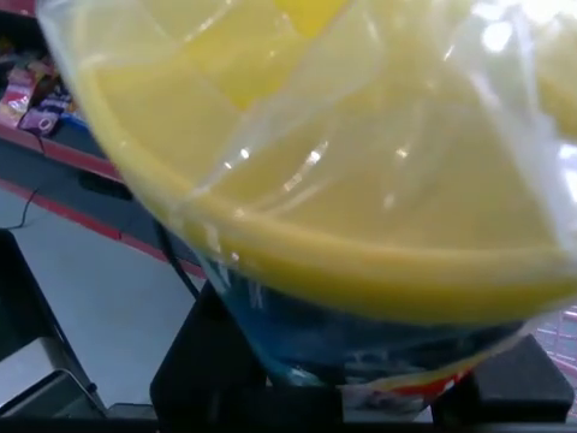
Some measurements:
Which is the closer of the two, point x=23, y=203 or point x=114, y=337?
point x=114, y=337
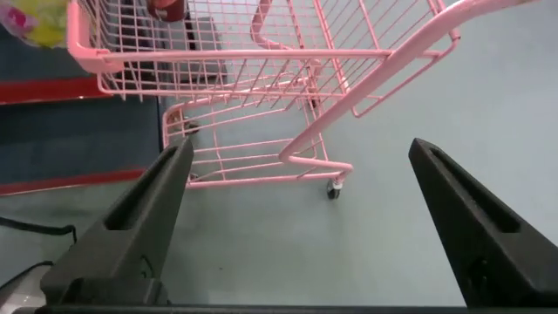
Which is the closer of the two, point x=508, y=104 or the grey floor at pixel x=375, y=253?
the grey floor at pixel x=375, y=253
